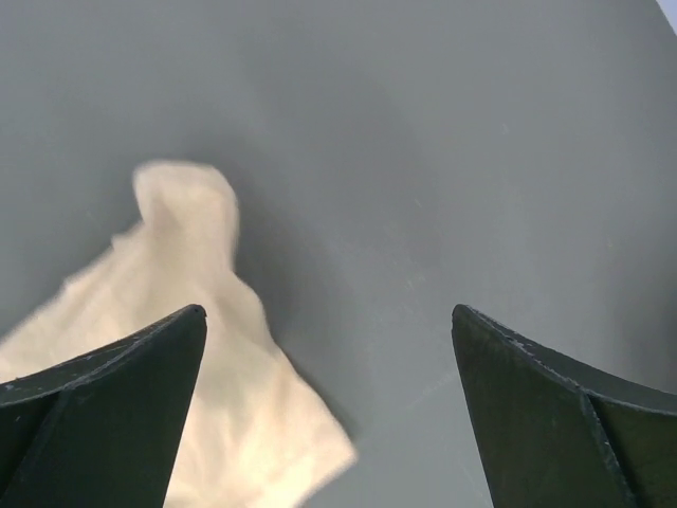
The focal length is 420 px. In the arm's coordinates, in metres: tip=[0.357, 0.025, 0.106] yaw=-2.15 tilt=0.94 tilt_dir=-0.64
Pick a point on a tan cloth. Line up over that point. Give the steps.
Tan cloth: pixel (261, 443)
Where the gripper would land: (317, 301)
Error right in the image ≈ -0.031 m
Error up in the image ≈ -0.079 m
Image right, in the arm's axes = (cos(yaw), sin(yaw)) = (cos(-2.15), sin(-2.15)) = (-0.547, -0.837)
Image up, in the arm's axes = (-sin(yaw), cos(yaw)) = (0.837, -0.547)
Move = error right × image right + error up × image up = -0.031 × (-0.547, -0.837) + (-0.079) × (0.837, -0.547) = (-0.049, 0.069) m
Target = tip + move = (0.357, 0.025) + (-0.049, 0.069) = (0.308, 0.094) m
Length of the move = √((-0.049)² + 0.069²) = 0.085 m
Lined up before the move (within 0.02 m)? 0.085 ≥ 0.02, so no
